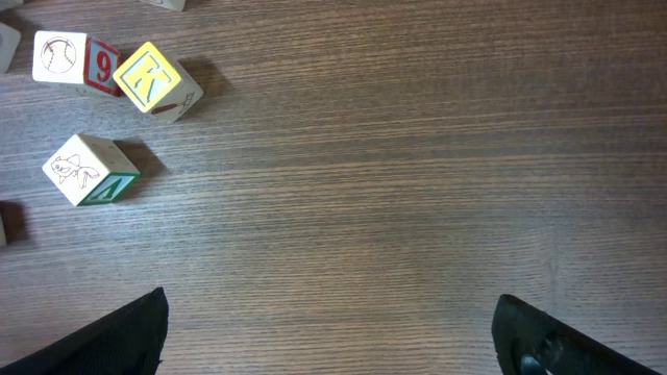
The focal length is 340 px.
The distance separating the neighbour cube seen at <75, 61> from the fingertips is twenty centimetres.
